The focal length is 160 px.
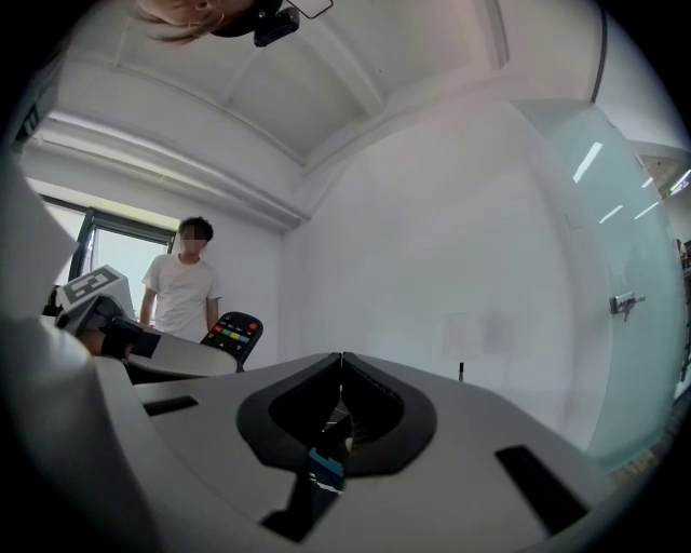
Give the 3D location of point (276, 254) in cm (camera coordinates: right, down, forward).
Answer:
(-77.2, -24.1, 173.1)

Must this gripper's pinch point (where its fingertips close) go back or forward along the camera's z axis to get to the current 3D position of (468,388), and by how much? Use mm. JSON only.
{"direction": "back", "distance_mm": 47}

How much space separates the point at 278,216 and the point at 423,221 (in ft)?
4.368

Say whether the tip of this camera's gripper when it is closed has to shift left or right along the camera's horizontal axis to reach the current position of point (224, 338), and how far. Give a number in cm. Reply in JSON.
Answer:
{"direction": "left", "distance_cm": 9.8}

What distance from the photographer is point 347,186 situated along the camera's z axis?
1.296 meters

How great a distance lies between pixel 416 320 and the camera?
82.2cm

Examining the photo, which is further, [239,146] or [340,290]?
[239,146]

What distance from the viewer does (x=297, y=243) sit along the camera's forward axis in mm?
1590

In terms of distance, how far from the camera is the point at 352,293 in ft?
3.603

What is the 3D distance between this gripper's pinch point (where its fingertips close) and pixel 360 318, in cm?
95.8

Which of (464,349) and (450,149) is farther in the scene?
(450,149)

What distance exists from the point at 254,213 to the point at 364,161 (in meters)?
1.154

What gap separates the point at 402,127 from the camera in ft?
3.910

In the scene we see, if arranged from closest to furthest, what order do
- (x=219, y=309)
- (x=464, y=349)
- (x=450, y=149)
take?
1. (x=464, y=349)
2. (x=450, y=149)
3. (x=219, y=309)

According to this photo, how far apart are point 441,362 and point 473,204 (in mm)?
847

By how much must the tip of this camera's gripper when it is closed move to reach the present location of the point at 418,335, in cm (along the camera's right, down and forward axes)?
(39.1, 26.4, 69.4)

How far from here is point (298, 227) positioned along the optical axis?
162.9cm

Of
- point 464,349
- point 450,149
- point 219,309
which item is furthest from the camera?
point 219,309

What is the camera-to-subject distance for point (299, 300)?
1.434 meters

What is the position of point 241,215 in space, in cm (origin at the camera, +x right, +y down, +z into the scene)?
(-105.9, -61.1, 142.9)

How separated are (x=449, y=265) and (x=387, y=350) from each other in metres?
0.588

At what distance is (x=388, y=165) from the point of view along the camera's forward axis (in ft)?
3.525

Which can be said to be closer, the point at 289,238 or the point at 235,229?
the point at 235,229

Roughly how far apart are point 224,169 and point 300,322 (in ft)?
4.478

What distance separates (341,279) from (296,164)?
1955 millimetres

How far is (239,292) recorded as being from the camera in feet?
4.458

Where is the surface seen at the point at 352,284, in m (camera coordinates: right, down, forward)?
(0.043, 0.059, 1.110)
